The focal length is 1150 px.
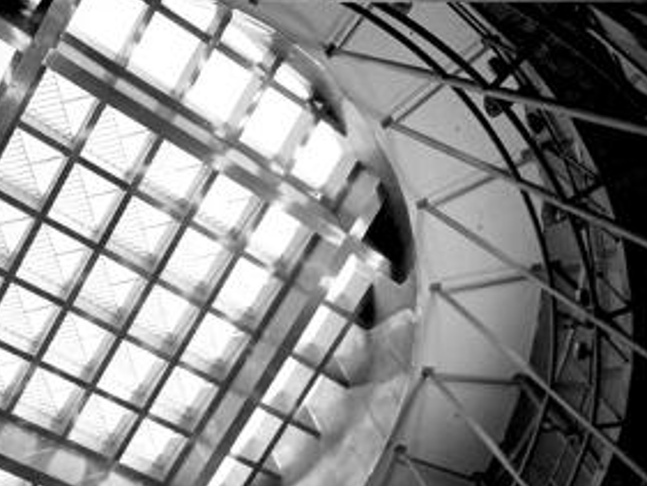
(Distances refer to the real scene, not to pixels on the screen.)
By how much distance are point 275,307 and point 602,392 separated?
808cm

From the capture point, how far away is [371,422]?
26.0 metres

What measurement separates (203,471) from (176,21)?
411 inches

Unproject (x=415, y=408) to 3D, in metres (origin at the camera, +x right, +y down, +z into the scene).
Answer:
(1.99, 3.59, 24.79)

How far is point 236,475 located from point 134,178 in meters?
8.47

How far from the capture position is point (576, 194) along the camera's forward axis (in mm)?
19429

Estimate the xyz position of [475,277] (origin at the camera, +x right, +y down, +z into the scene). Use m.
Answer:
(2.99, 0.69, 22.86)

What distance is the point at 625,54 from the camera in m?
14.3

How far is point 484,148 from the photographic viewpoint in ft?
68.6

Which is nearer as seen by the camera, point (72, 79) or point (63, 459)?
point (72, 79)

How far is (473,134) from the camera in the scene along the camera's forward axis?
20.8 meters

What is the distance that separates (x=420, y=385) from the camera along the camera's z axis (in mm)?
24417

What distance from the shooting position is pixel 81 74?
22.7 metres

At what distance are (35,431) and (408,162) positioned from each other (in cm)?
1152

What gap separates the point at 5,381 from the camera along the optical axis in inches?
1048

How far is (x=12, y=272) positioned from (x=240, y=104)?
6.11 metres

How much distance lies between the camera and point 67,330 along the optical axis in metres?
26.2

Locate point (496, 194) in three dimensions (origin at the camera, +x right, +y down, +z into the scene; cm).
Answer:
(313, -86, 2125)

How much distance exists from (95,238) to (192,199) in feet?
7.40

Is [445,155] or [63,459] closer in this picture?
[445,155]
